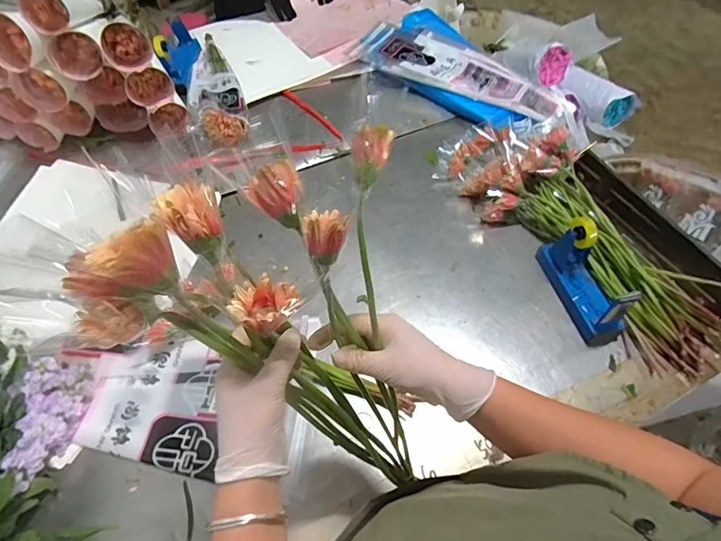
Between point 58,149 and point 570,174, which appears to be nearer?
point 570,174

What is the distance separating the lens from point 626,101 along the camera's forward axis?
1.312 meters

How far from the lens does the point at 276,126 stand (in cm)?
110.9

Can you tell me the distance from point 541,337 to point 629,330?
0.523 ft

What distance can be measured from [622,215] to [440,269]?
402mm

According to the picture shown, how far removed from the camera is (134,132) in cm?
107.4

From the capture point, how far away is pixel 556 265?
2.692 feet

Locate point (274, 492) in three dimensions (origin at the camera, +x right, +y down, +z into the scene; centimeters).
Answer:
(-7.1, 18.2, 34.4)

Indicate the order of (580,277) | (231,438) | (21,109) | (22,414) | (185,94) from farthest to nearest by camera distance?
1. (185,94)
2. (21,109)
3. (580,277)
4. (22,414)
5. (231,438)

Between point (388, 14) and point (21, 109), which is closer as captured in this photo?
point (21, 109)

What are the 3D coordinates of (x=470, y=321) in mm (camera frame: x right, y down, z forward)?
(204, 95, 778)

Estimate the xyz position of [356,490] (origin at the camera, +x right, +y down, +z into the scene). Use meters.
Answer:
(-0.006, 0.320, 0.607)

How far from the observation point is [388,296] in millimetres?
808

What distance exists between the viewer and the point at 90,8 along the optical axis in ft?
3.668

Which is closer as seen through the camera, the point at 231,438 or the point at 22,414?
the point at 231,438

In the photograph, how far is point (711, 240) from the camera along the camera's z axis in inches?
49.46

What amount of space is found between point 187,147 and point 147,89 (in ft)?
0.518

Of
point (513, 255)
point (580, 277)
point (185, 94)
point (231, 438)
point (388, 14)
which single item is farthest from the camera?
point (388, 14)

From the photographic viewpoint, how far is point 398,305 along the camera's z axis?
31.11 inches

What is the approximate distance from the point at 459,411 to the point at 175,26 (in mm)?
1379

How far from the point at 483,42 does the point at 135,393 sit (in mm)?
1918

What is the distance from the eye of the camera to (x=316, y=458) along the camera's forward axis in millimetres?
631

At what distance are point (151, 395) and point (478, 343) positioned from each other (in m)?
0.570
